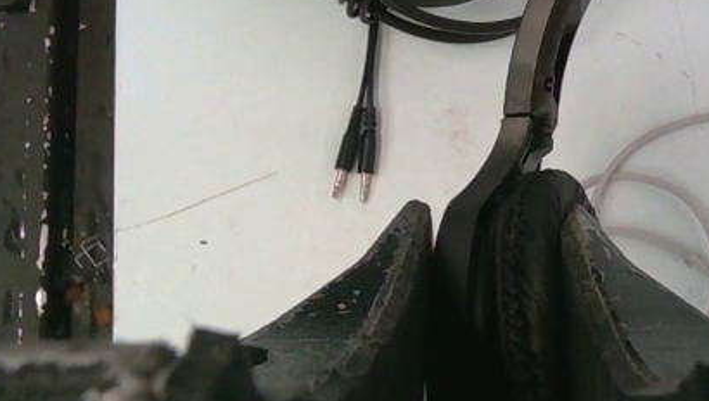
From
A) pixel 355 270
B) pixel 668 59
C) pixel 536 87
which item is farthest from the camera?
pixel 668 59

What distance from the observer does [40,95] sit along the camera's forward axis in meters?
0.38

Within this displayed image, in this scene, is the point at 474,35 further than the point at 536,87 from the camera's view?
Yes

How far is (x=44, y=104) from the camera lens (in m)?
0.38

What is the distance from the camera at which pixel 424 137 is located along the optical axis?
0.39 metres

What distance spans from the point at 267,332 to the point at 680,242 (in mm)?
354

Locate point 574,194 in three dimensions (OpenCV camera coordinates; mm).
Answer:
(41, -1, 136)

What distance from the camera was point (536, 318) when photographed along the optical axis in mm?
120

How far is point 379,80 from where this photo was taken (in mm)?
389

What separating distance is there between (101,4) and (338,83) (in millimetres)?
122

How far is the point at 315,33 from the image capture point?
390 mm

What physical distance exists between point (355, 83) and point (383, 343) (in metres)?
0.31

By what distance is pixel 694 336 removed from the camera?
0.08 metres

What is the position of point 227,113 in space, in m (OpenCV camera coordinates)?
(-0.060, -0.044, 0.381)

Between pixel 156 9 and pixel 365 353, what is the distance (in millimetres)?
340

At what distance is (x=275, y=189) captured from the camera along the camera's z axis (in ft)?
1.24

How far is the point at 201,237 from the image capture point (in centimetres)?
37.4

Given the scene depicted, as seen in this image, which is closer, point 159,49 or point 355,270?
point 355,270

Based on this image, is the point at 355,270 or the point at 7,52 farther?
the point at 7,52

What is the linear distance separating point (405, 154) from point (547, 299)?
26.7 cm

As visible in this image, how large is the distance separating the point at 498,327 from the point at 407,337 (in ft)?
0.10

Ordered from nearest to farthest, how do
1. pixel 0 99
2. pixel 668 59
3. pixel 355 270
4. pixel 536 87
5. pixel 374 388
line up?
1. pixel 374 388
2. pixel 355 270
3. pixel 536 87
4. pixel 0 99
5. pixel 668 59

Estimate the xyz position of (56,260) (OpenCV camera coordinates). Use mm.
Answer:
(-131, 25, 370)
